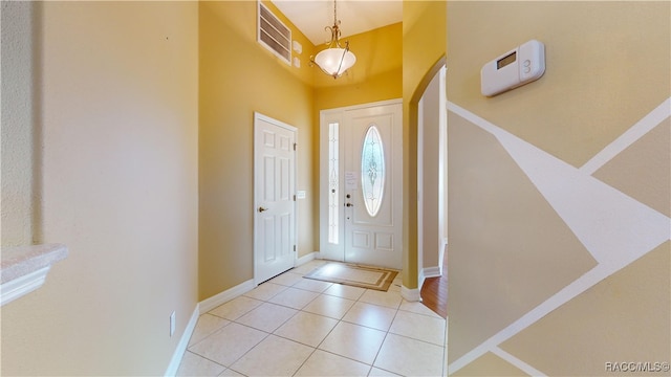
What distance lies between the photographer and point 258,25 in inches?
120

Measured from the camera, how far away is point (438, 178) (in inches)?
139

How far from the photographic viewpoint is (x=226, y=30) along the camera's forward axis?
2621mm

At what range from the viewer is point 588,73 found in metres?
0.52

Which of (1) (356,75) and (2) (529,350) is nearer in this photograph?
(2) (529,350)

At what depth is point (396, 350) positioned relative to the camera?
1851 millimetres

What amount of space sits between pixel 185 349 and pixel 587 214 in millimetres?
2391

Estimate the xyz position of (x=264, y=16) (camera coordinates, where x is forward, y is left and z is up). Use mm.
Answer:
(3133, 899, 2190)

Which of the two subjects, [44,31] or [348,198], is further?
[348,198]

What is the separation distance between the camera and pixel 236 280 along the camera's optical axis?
8.98 feet

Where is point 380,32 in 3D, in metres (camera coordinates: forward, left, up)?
(3.71, -0.67, 2.34)

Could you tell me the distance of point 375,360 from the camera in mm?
1742

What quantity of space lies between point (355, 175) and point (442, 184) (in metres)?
1.46

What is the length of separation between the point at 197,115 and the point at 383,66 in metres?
2.68

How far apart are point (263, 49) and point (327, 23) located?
1.16m

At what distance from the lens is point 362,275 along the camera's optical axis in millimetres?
3357

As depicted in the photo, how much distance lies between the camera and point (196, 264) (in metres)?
2.28

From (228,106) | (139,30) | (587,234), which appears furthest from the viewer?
(228,106)

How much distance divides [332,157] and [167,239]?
2.82 metres

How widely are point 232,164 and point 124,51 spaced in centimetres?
163

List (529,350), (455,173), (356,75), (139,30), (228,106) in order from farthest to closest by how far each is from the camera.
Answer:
(356,75)
(228,106)
(139,30)
(455,173)
(529,350)

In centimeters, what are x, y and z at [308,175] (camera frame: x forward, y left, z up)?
(409, 44, 22)
